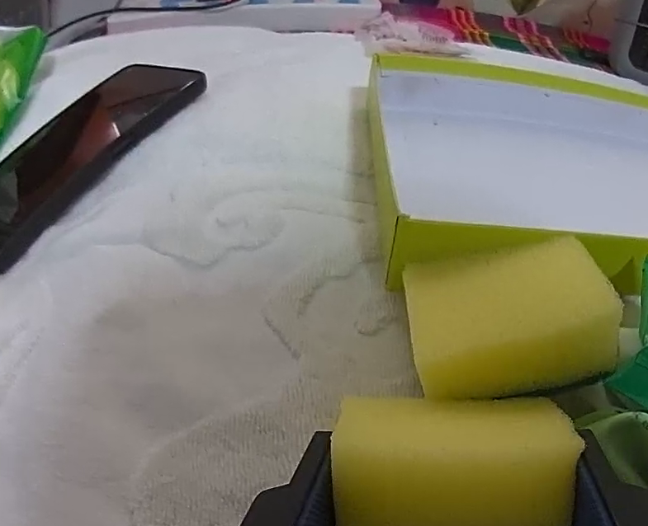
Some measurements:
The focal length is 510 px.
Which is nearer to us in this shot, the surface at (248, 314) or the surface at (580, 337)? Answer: the surface at (580, 337)
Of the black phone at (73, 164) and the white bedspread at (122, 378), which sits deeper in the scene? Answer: the black phone
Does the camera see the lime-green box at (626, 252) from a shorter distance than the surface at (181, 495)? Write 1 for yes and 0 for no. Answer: 0
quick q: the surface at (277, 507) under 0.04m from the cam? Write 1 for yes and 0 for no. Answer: 0
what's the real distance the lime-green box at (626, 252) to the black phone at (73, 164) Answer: 0.251m
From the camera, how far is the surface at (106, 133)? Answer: 0.245m
